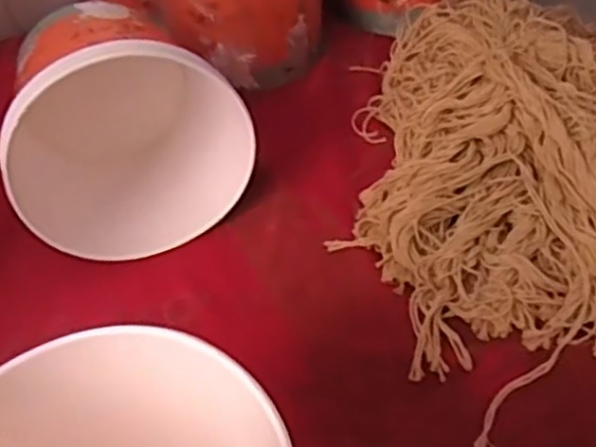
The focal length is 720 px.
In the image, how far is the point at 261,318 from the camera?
0.498m

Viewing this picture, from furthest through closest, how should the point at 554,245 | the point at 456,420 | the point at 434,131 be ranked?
the point at 434,131 → the point at 554,245 → the point at 456,420

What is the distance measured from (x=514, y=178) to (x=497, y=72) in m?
0.081

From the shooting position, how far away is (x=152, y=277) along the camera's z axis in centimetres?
54.2

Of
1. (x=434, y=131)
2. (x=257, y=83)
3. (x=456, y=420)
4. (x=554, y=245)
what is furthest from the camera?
(x=257, y=83)

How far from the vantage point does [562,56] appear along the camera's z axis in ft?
1.756

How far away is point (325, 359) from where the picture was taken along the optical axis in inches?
18.34

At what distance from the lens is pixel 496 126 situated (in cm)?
52.1

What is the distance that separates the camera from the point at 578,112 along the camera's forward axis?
491 mm

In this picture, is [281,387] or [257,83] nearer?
[281,387]

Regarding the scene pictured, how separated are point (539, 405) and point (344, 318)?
138 millimetres

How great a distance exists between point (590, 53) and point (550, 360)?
244 mm

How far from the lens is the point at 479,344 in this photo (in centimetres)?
45.6

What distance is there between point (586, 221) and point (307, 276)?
0.652ft

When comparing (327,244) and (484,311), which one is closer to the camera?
(484,311)

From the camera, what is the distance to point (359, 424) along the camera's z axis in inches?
16.92

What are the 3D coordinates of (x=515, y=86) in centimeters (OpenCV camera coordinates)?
(15.8, -9.9, 51.0)

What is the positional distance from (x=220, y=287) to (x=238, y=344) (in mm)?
59

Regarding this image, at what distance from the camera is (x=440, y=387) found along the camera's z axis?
1.433 feet

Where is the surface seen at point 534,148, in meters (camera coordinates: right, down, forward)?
(0.170, -0.054, 0.505)

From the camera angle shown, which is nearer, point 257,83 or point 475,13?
point 475,13

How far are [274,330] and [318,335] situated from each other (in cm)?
3.1

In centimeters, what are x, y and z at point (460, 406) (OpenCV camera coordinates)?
(9.7, 11.0, 42.8)
